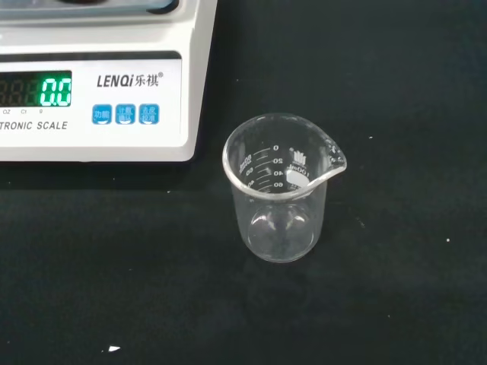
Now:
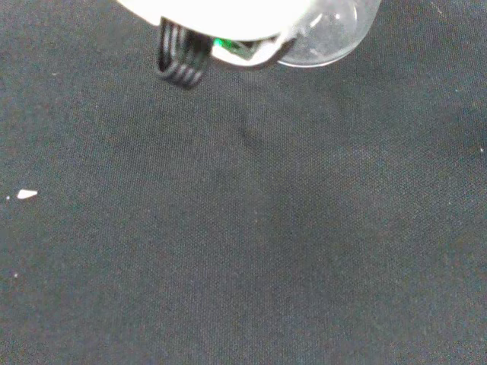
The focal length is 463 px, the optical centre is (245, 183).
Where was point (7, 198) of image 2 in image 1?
[102, 351]
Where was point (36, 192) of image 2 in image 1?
[119, 347]
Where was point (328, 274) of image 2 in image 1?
out of view
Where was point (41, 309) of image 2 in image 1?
out of view
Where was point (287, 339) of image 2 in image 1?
out of view
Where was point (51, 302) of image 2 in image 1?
out of view
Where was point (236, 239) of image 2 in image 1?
out of view
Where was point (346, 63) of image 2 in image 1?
[307, 260]
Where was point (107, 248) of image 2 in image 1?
out of view
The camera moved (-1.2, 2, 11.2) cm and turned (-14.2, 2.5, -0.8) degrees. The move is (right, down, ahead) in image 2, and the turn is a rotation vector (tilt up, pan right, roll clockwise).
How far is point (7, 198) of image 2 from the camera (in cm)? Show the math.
Match in image 1: (102, 351)
Lens distortion: small
Without the rotation = (102, 351) rotated by (14.2, -2.5, 0.8) degrees = (87, 229)
Shift in x = 87 - 7 = 80 px
Pixels from centre = 87 - 245 = -158 px
Depth = (focal length * move right - pixels from centre * move ahead) / shift = (463 * (-1.2) - (-158) * 11.2) / 80 = (-555.6 - (-1769.6)) / 80 = 1214 / 80 = 15.2 cm
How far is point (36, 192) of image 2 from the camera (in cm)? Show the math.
Match in image 1: (119, 347)
Lens distortion: small
Without the rotation = (119, 347) rotated by (14.2, -2.5, 0.8) degrees = (103, 225)
Shift in x = 103 - 36 = 67 px
Pixels from centre = 103 - 245 = -142 px
Depth = (focal length * move right - pixels from centre * move ahead) / shift = (463 * (-1.2) - (-142) * 11.2) / 67 = (-555.6 - (-1590.4)) / 67 = 1034.8 / 67 = 15.4 cm
